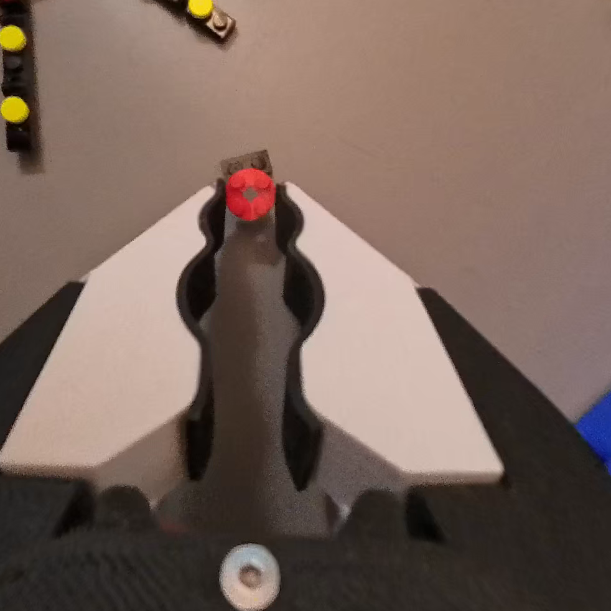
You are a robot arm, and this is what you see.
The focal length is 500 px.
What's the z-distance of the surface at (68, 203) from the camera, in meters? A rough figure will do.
0.16

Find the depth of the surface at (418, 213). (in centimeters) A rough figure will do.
17

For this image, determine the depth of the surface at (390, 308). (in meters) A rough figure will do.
0.09

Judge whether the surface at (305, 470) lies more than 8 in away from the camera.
no

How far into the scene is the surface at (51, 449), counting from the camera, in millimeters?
66

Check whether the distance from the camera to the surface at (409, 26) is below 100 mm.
no

